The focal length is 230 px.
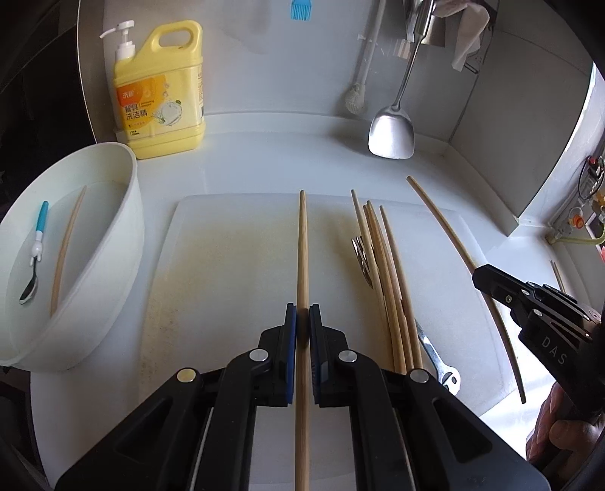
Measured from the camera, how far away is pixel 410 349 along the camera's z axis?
0.148 m

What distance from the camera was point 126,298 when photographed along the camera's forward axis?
15.9cm

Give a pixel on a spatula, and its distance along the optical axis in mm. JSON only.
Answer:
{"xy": [391, 128], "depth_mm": 334}

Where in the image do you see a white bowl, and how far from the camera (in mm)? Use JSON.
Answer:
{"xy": [125, 212], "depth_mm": 135}

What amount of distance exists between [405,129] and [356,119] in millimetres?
102

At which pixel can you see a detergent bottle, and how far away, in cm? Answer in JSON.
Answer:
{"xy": [163, 98], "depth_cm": 22.6}

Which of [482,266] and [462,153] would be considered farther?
[462,153]

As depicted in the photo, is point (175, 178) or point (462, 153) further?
point (462, 153)

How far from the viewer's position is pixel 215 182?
0.273m

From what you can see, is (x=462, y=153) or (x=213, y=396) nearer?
(x=213, y=396)

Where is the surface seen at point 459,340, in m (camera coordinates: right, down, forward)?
(0.151, 0.084, 0.175)

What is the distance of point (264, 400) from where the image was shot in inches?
2.44

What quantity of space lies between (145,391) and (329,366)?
14.8cm

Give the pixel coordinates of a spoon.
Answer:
[34, 257]

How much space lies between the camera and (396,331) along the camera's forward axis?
0.514 feet

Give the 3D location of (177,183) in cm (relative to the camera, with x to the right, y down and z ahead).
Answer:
(-16.6, -9.1, 26.5)

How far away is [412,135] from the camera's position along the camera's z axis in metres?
0.347

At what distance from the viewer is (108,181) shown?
0.729 feet

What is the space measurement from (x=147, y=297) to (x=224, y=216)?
0.112 metres

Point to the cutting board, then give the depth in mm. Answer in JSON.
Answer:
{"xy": [227, 272], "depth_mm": 190}

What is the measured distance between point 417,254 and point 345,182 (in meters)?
0.140

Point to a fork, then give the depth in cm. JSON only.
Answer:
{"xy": [361, 257], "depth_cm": 20.7}

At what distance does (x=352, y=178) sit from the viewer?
1.039 feet
